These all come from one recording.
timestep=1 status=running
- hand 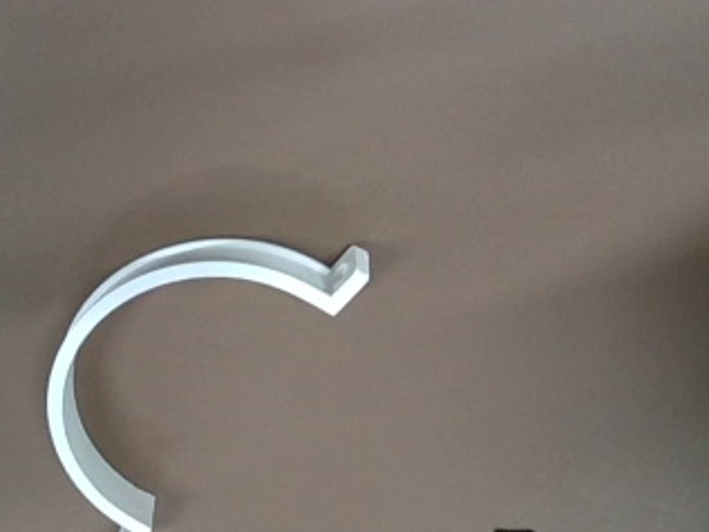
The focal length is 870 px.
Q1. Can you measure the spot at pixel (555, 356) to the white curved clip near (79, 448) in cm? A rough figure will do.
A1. 23

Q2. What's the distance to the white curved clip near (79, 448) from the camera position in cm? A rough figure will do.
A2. 41

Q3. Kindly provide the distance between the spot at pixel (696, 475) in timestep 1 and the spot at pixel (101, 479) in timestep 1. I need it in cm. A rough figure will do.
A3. 31

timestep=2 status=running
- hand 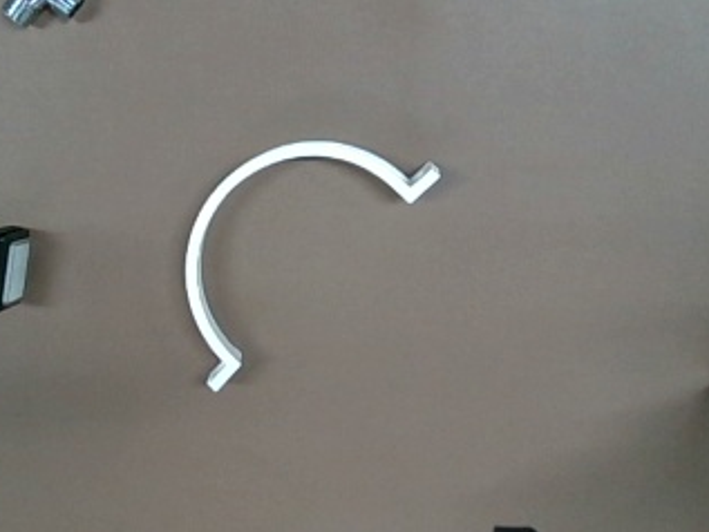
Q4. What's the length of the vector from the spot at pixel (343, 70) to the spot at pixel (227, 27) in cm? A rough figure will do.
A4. 8

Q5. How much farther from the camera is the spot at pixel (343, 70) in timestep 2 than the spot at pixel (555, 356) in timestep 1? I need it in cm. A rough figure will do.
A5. 10

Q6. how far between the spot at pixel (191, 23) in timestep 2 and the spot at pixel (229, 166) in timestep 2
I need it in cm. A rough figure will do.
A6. 9

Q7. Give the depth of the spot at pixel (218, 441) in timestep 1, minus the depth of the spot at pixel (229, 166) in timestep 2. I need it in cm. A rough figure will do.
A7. -11

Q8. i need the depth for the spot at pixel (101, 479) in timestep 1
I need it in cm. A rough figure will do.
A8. 42

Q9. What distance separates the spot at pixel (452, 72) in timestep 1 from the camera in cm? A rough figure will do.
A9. 36

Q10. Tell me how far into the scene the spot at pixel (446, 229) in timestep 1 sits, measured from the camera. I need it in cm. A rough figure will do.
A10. 39

